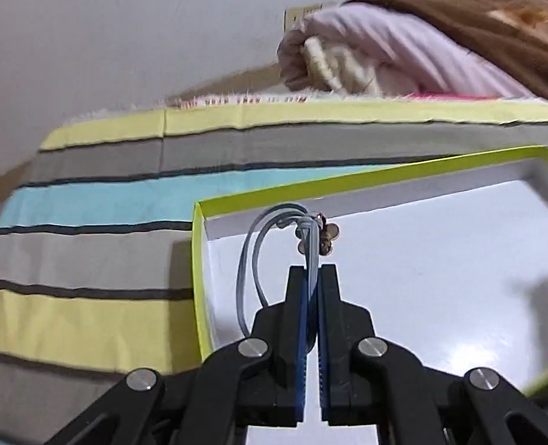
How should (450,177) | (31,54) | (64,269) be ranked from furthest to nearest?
(31,54), (450,177), (64,269)

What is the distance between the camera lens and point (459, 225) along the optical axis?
0.224 m

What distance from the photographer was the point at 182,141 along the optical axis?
0.296m

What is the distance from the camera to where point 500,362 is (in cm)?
15.9

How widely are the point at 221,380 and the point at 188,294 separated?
0.139 m

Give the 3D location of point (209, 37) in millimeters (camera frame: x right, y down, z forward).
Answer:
(-238, -629, 1117)

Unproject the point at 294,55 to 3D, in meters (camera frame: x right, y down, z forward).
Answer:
(0.035, -0.310, 0.619)

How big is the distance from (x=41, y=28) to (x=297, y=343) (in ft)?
3.751

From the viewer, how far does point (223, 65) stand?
1220 millimetres

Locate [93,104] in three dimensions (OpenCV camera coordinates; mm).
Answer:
(-607, -370, 1043)

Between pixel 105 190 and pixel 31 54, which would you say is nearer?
pixel 105 190

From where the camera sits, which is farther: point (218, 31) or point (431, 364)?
point (218, 31)

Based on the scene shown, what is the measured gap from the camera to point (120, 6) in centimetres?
87.8

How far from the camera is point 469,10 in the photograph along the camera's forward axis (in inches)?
21.05

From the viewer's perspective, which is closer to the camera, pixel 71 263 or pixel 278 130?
pixel 71 263

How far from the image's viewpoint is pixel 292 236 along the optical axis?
0.225 m

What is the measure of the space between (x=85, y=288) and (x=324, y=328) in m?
0.175

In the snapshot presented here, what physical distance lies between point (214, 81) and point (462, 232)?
1205mm

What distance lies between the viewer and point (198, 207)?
204 millimetres

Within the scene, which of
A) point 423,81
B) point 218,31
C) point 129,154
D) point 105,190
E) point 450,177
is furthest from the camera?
point 218,31

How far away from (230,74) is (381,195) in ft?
3.895

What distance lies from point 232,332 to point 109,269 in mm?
92

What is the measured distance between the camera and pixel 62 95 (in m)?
0.959
